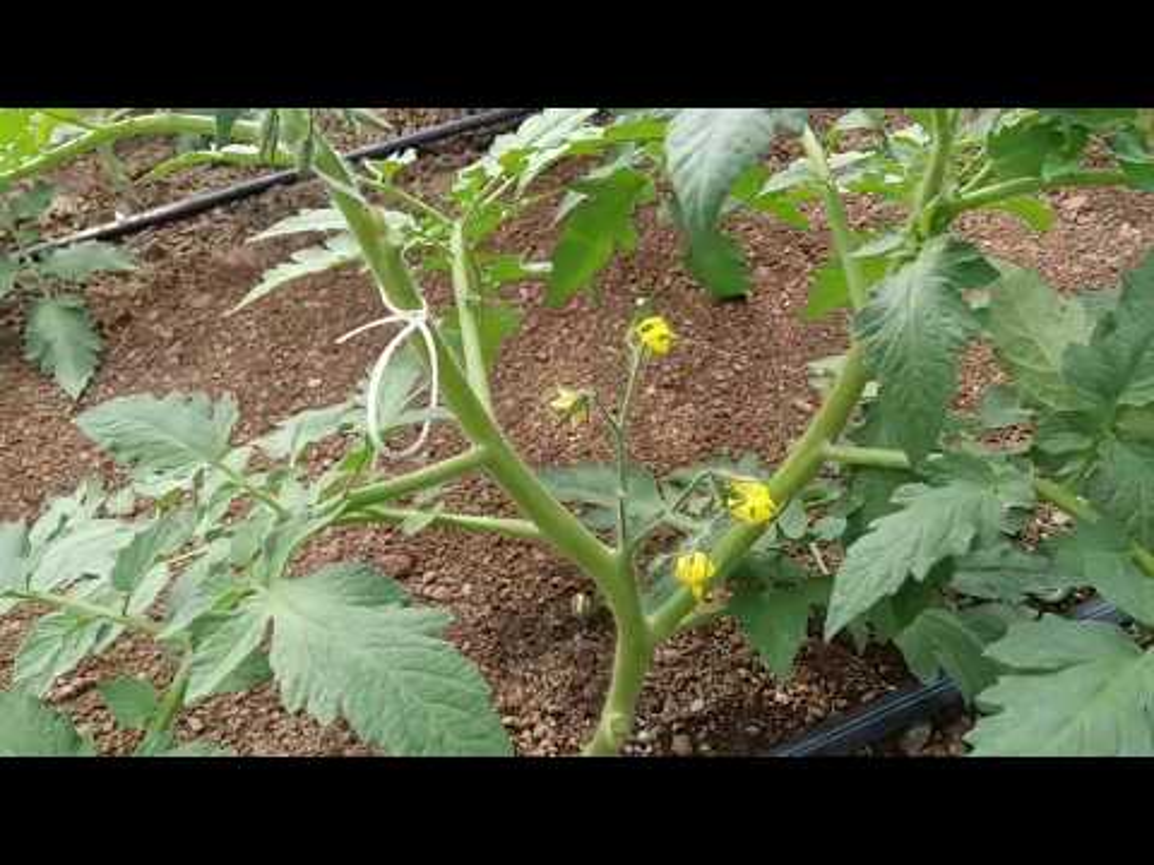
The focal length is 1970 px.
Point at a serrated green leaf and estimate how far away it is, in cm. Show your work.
Position in the image: (378, 666)
Edge pixels: (268, 594), (508, 753)
Size in pixels = √((508 - 268)² + (753 - 594)²) = 288 px
Actual size ≈ 12.0 cm
Distance = focal length · actual size / size in pixels = 1970 · 12.0 / 288 = 82.1 cm
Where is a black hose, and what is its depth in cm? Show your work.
Position in the image: (275, 176)
Edge pixels: (20, 253), (534, 109)
Size in pixels = √((534 - 20)² + (253 - 109)²) = 534 px
Actual size ≈ 43.4 cm
Distance = focal length · actual size / size in pixels = 1970 · 43.4 / 534 = 160.1 cm
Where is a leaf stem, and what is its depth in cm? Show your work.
Position in the image: (470, 315)
Edge pixels: (455, 224), (489, 412)
Size in pixels = √((489 - 455)² + (412 - 224)²) = 191 px
Actual size ≈ 9.6 cm
Distance = focal length · actual size / size in pixels = 1970 · 9.6 / 191 = 99.0 cm
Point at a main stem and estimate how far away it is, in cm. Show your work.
Position in the image: (455, 380)
Edge pixels: (287, 111), (614, 606)
Size in pixels = √((614 - 287)² + (606 - 111)²) = 593 px
Actual size ≈ 28.0 cm
Distance = focal length · actual size / size in pixels = 1970 · 28.0 / 593 = 93.0 cm
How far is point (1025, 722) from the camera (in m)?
0.808
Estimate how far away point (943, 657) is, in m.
1.016
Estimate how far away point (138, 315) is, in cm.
151.5
